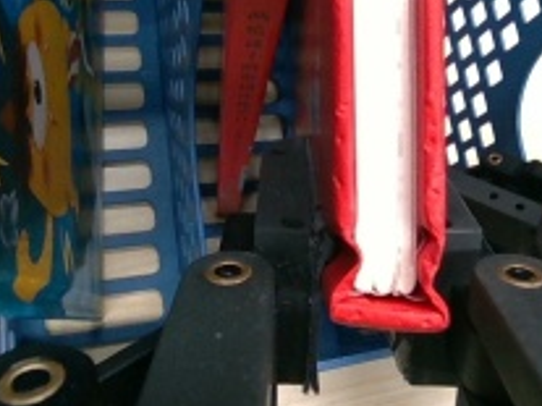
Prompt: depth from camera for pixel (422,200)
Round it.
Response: 3 inches.

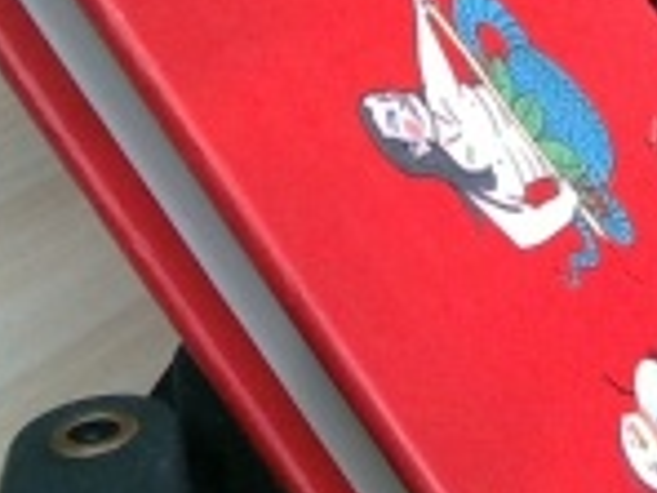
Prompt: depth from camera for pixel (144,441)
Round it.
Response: 3 inches.

